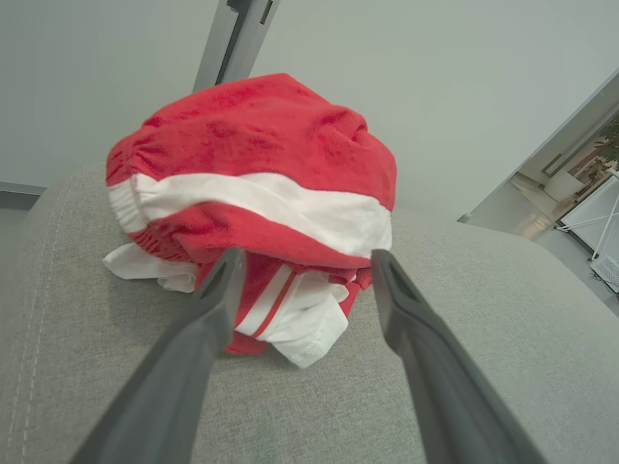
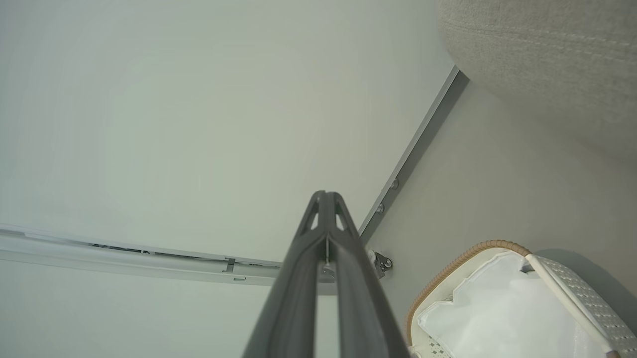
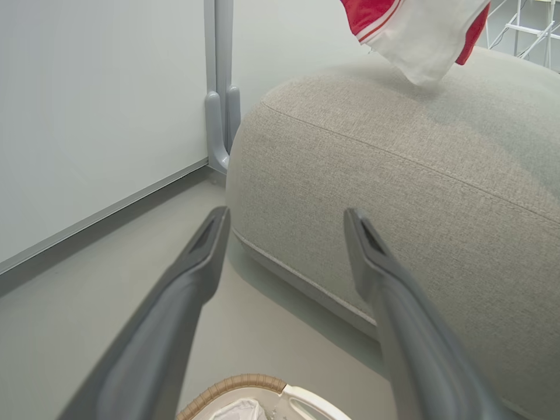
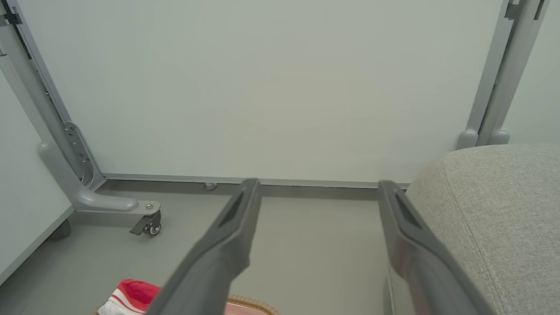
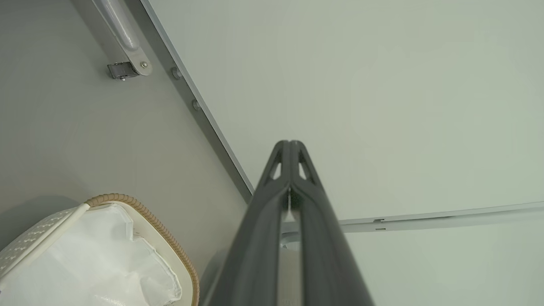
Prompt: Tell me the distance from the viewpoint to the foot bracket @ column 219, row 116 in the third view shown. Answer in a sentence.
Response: The range from the camera to the foot bracket @ column 219, row 116 in the third view shown is 661 mm.

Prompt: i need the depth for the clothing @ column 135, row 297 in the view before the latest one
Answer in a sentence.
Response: Relative to the camera, the clothing @ column 135, row 297 in the view before the latest one sits at a depth of 441 mm.

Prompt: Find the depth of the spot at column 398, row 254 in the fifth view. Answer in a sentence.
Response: Along the camera's viewing axis, the spot at column 398, row 254 in the fifth view is 988 mm out.

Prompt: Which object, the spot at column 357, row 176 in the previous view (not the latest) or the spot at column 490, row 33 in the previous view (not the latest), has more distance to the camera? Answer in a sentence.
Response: From the camera's viewpoint, the farther of the spot at column 357, row 176 in the previous view (not the latest) and the spot at column 490, row 33 in the previous view (not the latest) is the spot at column 357, row 176 in the previous view (not the latest).

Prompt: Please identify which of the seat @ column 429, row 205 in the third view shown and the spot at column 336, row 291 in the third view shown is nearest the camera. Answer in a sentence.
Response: Between the seat @ column 429, row 205 in the third view shown and the spot at column 336, row 291 in the third view shown, the lens is nearest to the seat @ column 429, row 205 in the third view shown.

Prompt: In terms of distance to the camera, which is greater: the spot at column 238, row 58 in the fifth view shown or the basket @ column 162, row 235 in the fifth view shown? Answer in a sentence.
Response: Seen from the camera, of the spot at column 238, row 58 in the fifth view shown and the basket @ column 162, row 235 in the fifth view shown the further one is the spot at column 238, row 58 in the fifth view shown.

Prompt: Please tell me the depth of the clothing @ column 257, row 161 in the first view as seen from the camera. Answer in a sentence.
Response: The distance from the camera to the clothing @ column 257, row 161 in the first view is 134 mm.

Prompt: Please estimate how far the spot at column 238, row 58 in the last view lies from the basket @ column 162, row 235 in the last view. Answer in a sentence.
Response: The segment joining the spot at column 238, row 58 in the last view and the basket @ column 162, row 235 in the last view has a length of 433 mm.

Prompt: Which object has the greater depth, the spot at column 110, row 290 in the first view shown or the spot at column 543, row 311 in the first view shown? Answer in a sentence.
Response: Given the spot at column 110, row 290 in the first view shown and the spot at column 543, row 311 in the first view shown, the farther one from the lens is the spot at column 543, row 311 in the first view shown.

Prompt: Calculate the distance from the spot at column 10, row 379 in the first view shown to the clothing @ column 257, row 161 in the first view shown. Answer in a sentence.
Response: The distance from the spot at column 10, row 379 in the first view shown to the clothing @ column 257, row 161 in the first view shown is 184 mm.

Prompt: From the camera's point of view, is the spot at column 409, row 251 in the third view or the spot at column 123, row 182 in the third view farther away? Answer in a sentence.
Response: Of the spot at column 123, row 182 in the third view and the spot at column 409, row 251 in the third view, the camera is farther from the spot at column 123, row 182 in the third view.

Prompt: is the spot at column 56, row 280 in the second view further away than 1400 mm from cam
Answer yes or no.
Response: no

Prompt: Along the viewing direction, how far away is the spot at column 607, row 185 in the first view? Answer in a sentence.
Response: The camera is separated from the spot at column 607, row 185 in the first view by 2876 mm.

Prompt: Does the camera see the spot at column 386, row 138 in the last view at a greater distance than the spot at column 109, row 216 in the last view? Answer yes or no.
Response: yes

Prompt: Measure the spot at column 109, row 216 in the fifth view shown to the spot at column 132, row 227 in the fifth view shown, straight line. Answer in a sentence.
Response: The 3D distance between the spot at column 109, row 216 in the fifth view shown and the spot at column 132, row 227 in the fifth view shown comes to 47 mm.

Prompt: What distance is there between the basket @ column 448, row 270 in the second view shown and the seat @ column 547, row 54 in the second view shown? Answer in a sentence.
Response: The direct distance between the basket @ column 448, row 270 in the second view shown and the seat @ column 547, row 54 in the second view shown works out to 355 mm.

